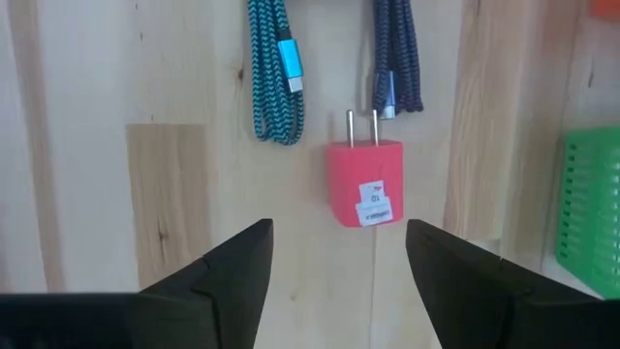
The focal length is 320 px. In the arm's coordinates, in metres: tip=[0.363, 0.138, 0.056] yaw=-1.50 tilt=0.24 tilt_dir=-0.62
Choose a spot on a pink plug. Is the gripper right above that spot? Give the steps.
Pink plug: at (365, 181)
Where the gripper would land: (311, 189)
Error right in the image ≈ 0.020 m
Error up in the image ≈ 0.010 m
Image right, in the arm's axes = (cos(yaw), sin(yaw)) = (cos(-1.50), sin(-1.50)) = (0.071, -0.997)
Image up, in the arm's axes = (-sin(yaw), cos(yaw)) = (0.997, 0.071)
Move = error right × image right + error up × image up = 0.020 × (0.071, -0.997) + 0.010 × (0.997, 0.071) = (0.011, -0.019) m
Goal = tip + move = (0.363, 0.138) + (0.011, -0.019) = (0.374, 0.119) m
Distance to move = √(0.011² + (-0.019)²) = 0.022 m
Lined up (within 0.02 m)? 0.022 ≥ 0.02, so no
